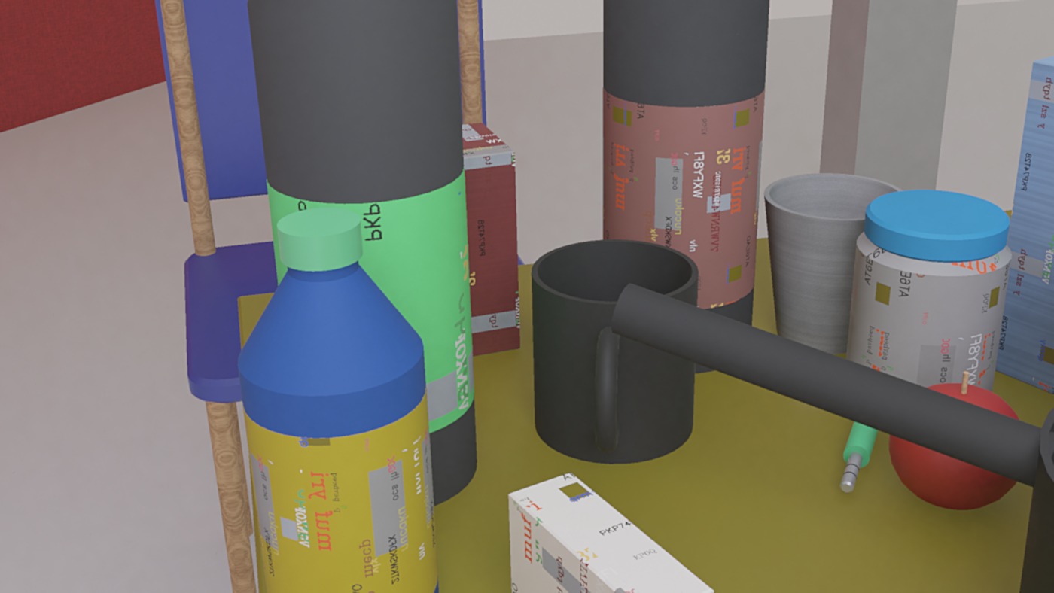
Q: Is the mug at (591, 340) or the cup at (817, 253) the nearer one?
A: the mug
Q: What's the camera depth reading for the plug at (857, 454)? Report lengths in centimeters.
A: 61.4cm
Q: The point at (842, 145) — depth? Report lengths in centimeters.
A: 238.8cm
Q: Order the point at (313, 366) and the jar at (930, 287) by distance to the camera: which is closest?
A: the point at (313, 366)
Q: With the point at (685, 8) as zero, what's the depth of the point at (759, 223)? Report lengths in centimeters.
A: 244.1cm
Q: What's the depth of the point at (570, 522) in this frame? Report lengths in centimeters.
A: 46.4cm
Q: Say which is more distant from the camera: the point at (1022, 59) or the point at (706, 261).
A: the point at (1022, 59)
